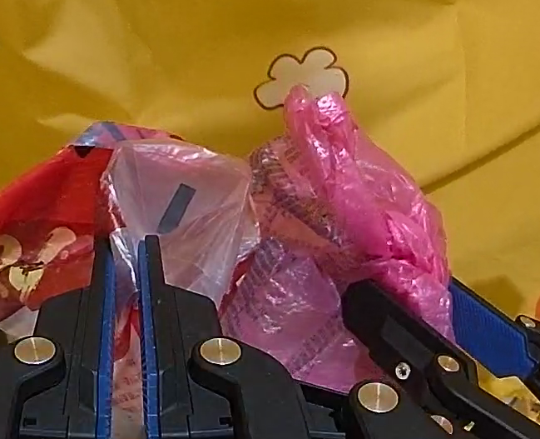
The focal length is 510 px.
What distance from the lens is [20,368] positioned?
71mm

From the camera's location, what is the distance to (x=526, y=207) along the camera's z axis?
365 millimetres

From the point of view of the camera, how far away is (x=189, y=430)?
0.237 feet

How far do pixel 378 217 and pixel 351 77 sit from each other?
22.1cm

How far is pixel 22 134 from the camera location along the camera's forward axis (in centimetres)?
37.7

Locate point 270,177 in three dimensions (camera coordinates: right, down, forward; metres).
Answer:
(0.000, -0.013, 0.153)

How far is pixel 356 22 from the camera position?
34.1 centimetres

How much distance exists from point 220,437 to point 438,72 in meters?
0.333

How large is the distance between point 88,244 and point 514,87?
32.2 centimetres

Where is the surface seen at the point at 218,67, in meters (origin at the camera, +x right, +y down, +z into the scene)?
(-0.036, -0.110, 0.355)

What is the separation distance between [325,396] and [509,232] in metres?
0.345

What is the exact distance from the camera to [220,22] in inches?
13.39

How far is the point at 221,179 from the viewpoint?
135mm

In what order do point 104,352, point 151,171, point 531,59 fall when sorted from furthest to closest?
point 531,59 → point 151,171 → point 104,352

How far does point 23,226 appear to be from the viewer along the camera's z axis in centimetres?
12.6

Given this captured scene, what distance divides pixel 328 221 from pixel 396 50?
0.791ft

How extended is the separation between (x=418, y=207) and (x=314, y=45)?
225mm

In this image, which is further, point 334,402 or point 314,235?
point 314,235

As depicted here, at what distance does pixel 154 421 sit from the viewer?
0.239 feet

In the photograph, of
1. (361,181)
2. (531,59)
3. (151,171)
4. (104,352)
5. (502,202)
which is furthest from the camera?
(502,202)

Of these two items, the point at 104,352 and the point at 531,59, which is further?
the point at 531,59

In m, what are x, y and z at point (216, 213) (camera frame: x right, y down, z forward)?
(-0.014, -0.002, 0.133)

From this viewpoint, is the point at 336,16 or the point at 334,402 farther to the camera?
the point at 336,16
